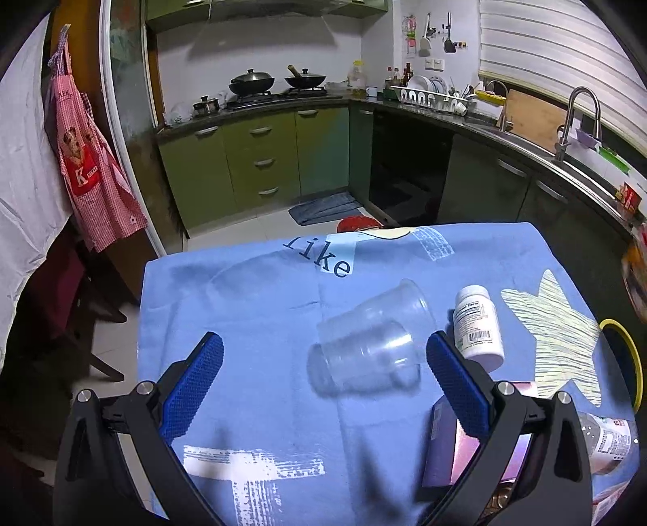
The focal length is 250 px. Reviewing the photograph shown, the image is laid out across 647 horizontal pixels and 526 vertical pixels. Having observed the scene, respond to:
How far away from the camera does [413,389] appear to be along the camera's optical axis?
0.631 ft

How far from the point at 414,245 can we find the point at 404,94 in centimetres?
152.3

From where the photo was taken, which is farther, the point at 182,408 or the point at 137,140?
the point at 137,140

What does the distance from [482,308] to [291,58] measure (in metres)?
2.193

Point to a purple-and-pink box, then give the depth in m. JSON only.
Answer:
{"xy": [445, 445], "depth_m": 0.121}

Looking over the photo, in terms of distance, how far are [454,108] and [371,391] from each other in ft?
5.232

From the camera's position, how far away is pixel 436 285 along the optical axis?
27.7 cm

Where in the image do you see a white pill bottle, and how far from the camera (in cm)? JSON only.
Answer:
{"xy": [479, 327], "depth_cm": 18.4}

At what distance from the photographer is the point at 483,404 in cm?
5.9

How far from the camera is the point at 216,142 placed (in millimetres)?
1278

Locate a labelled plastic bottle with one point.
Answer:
[606, 442]

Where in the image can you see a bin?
[630, 351]

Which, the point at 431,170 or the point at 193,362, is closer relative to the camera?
the point at 193,362

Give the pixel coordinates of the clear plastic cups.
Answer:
[372,336]

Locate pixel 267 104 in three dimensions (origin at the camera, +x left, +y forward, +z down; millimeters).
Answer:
(334, 1275, -998)

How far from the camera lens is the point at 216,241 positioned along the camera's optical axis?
1.572 m

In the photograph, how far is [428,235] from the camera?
31.7cm

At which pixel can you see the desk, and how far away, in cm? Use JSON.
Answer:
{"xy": [250, 308], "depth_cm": 26.2}

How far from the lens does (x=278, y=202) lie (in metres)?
1.747

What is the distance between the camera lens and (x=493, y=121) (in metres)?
1.023

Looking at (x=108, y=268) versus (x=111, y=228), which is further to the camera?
(x=108, y=268)

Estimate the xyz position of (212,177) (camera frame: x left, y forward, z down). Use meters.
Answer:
(0.694, 1.410, -0.575)

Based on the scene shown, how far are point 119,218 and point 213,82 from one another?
1368 millimetres
